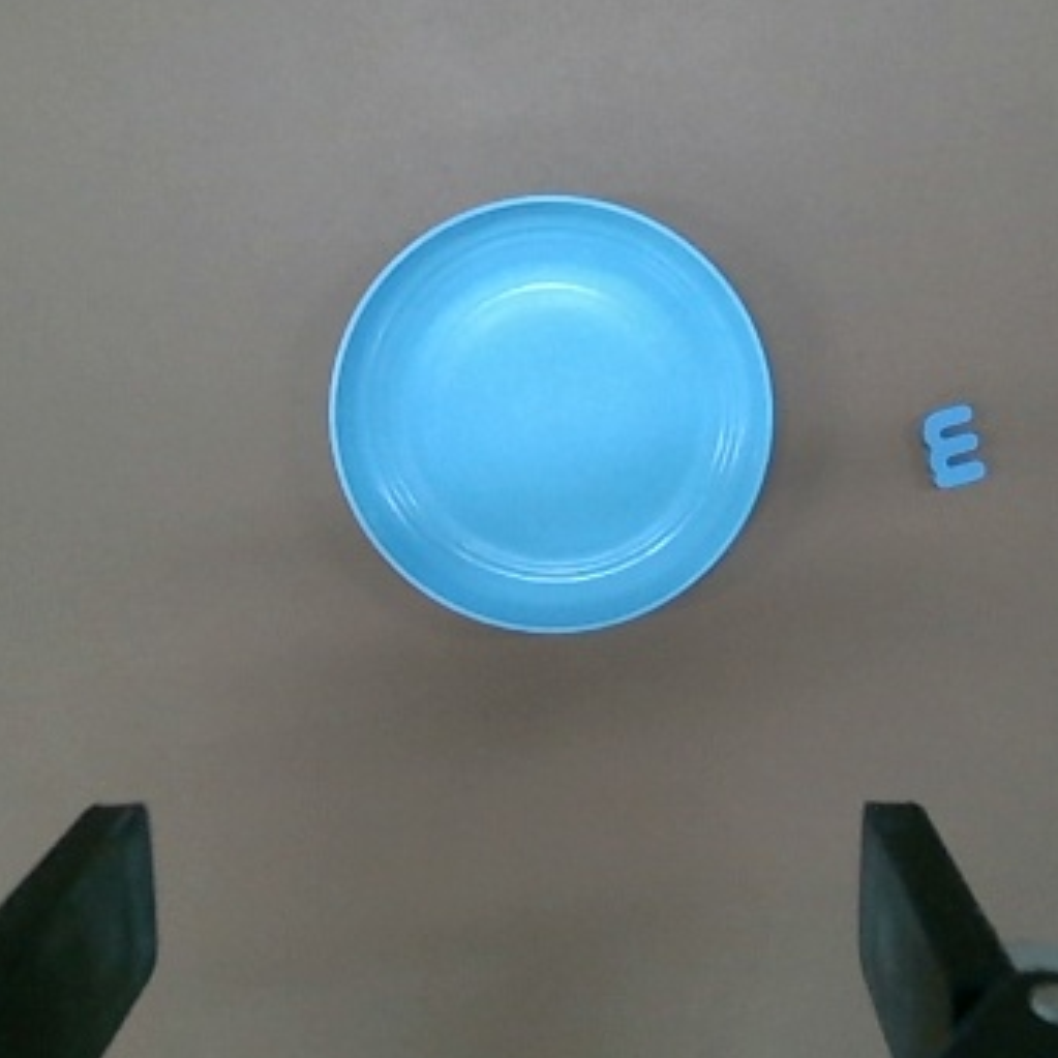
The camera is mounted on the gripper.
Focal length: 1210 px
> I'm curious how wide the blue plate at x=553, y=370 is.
My estimate is 19.7 cm.
